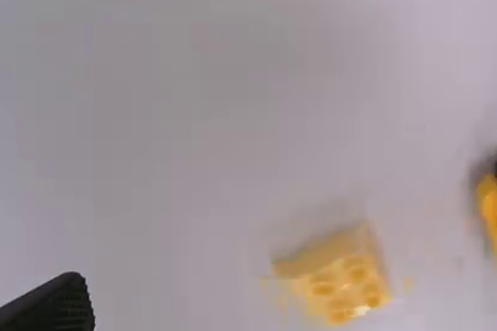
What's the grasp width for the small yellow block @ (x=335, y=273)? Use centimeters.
4.0 cm
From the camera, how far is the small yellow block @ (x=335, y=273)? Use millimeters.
206 mm
